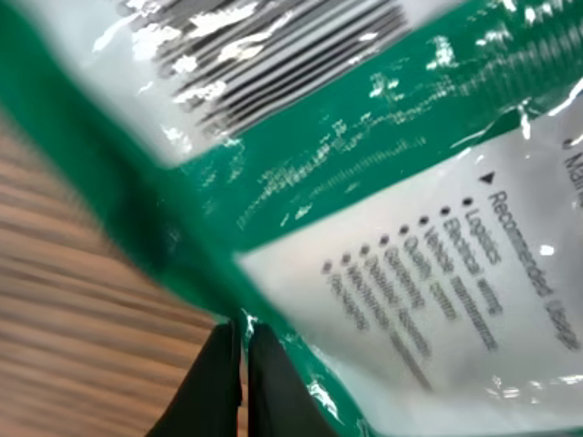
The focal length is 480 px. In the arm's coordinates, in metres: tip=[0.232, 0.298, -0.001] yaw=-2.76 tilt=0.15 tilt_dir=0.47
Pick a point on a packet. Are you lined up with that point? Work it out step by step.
Packet: pixel (400, 173)
Going straight down, the gripper lands at: (254, 291)
Gap right in the picture ≈ 0.030 m
Gap up in the picture ≈ 0.029 m
Picture right, in the arm's axes = (cos(yaw), sin(yaw)) = (cos(-2.76), sin(-2.76)) = (-0.928, -0.372)
Picture up, in the arm's axes = (-sin(yaw), cos(yaw)) = (0.372, -0.928)
Move = gap right × picture right + gap up × picture up = 0.030 × (-0.928, -0.372) + 0.029 × (0.372, -0.928) = (-0.017, -0.038) m
New position = tip + move = (0.232, 0.298) + (-0.017, -0.038) = (0.215, 0.260) m
Length of the move = √((-0.017)² + (-0.038)²) = 0.042 m
Lined up (within 0.02 m)? 0.042 ≥ 0.02, so no
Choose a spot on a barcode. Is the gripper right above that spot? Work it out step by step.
Barcode: pixel (259, 5)
Going straight down, the gripper lands at: (254, 291)
Gap right in the picture ≈ -0.002 m
Gap up in the picture ≈ 0.062 m
Picture right, in the arm's axes = (cos(yaw), sin(yaw)) = (cos(-2.76), sin(-2.76)) = (-0.928, -0.372)
Picture up, in the arm's axes = (-sin(yaw), cos(yaw)) = (0.372, -0.928)
Move = gap right × picture right + gap up × picture up = -0.002 × (-0.928, -0.372) + 0.062 × (0.372, -0.928) = (0.025, -0.057) m
New position = tip + move = (0.232, 0.298) + (0.025, -0.057) = (0.257, 0.241) m
Length of the move = √(0.025² + (-0.057)²) = 0.062 m
Lined up (within 0.02 m)? 0.062 ≥ 0.02, so no
